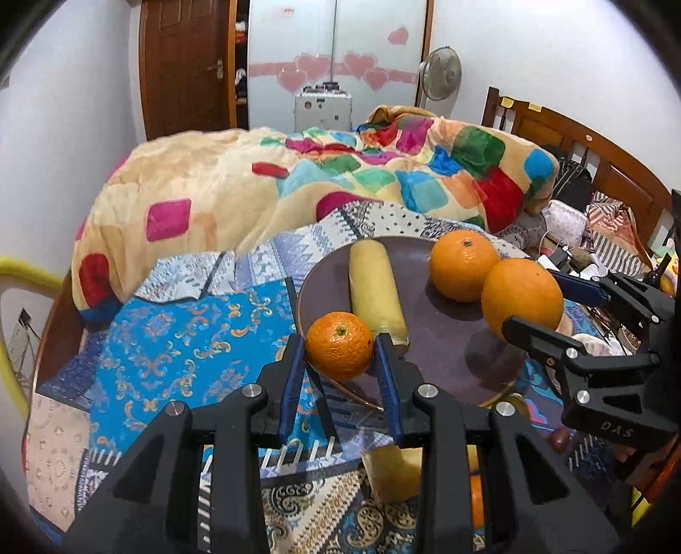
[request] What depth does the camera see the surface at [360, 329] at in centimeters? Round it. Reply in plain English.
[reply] That's 12 cm.
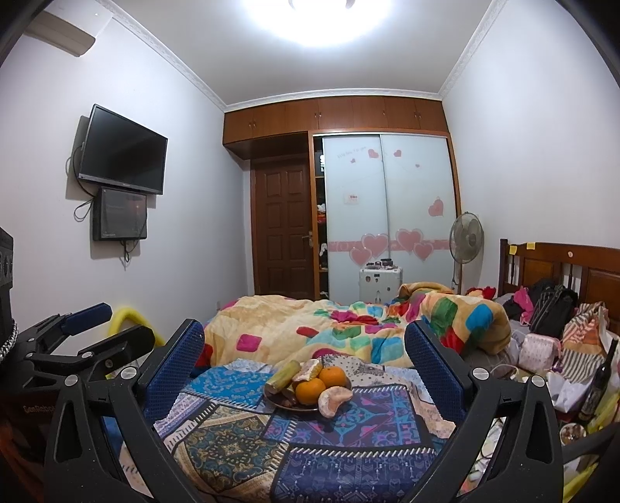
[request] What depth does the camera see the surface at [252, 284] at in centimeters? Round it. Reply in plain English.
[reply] That's 320 cm.
